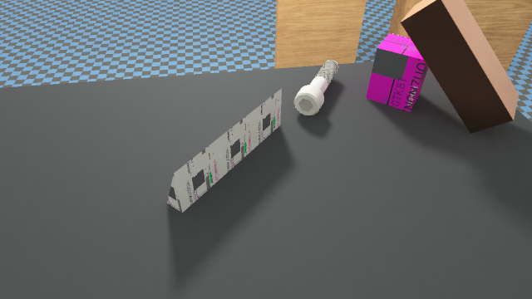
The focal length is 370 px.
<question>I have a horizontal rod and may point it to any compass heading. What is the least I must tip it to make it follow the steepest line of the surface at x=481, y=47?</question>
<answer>roughly 44°</answer>
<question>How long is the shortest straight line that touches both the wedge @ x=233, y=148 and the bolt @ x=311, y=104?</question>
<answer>roughly 1.1 in</answer>
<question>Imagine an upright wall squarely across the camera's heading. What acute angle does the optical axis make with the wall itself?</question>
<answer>roughly 48°</answer>
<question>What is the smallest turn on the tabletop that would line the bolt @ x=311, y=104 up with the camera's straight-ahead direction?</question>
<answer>roughly 24°</answer>
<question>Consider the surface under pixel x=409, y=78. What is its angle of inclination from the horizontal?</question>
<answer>roughly 90°</answer>
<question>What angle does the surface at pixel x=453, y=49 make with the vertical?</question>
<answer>roughly 0°</answer>
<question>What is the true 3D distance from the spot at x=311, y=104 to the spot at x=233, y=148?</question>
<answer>roughly 4.8 in</answer>
